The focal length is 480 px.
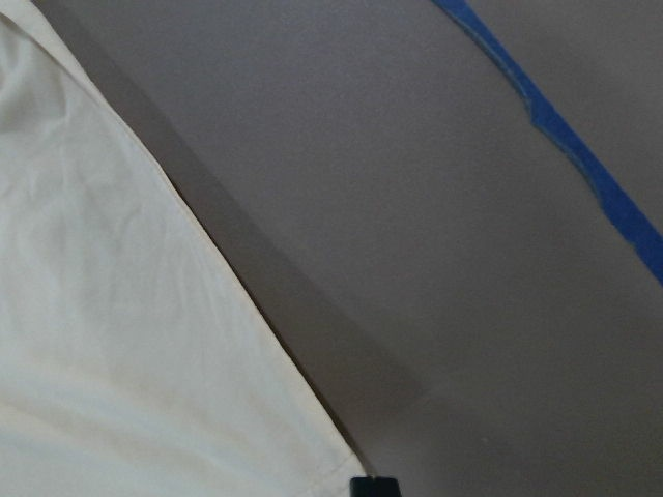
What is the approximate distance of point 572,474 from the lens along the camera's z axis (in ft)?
0.569

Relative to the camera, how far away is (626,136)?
0.572ft

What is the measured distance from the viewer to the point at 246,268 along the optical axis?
208 mm

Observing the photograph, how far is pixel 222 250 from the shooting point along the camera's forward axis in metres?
0.211

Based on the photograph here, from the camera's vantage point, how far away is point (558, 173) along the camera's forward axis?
17.9 cm

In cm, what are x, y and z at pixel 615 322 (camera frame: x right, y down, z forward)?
(10.2, 2.7, 17.2)

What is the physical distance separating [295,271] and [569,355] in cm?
11.0

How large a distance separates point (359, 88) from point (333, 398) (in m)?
0.129

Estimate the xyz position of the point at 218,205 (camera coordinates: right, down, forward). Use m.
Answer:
(-0.051, -0.018, 0.213)

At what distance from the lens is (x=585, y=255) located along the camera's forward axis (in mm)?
176

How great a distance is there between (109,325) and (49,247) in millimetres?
51

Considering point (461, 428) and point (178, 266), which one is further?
point (178, 266)

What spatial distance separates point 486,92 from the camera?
7.38 inches

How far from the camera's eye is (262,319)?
8.02 inches

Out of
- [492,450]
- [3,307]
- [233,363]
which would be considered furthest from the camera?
[3,307]

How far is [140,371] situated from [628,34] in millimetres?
240

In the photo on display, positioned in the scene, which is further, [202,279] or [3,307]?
[3,307]

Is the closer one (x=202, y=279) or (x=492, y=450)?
(x=492, y=450)

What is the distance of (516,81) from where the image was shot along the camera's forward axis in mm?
185

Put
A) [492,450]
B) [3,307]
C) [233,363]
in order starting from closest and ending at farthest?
1. [492,450]
2. [233,363]
3. [3,307]

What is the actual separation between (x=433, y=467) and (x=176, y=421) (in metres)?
0.111

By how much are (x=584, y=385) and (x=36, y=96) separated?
0.277m

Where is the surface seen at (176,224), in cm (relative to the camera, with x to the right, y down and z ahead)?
(-7.0, -1.0, 21.6)
